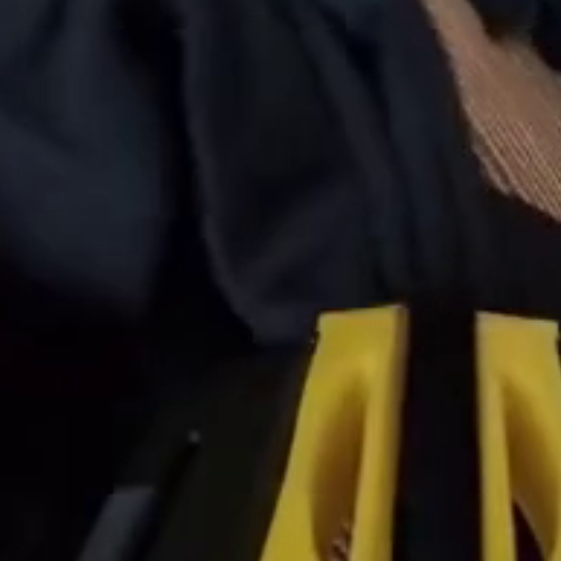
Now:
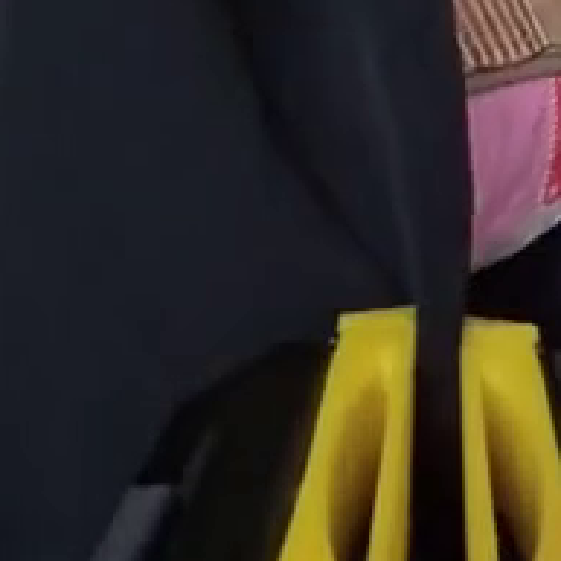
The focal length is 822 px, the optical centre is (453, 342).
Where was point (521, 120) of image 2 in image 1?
out of view
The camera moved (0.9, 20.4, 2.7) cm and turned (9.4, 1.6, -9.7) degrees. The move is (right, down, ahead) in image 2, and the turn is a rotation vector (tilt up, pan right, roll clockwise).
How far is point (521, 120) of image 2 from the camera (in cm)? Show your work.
Match in image 1: out of view, so can't triangulate
Estimated depth ~ 41.0 cm
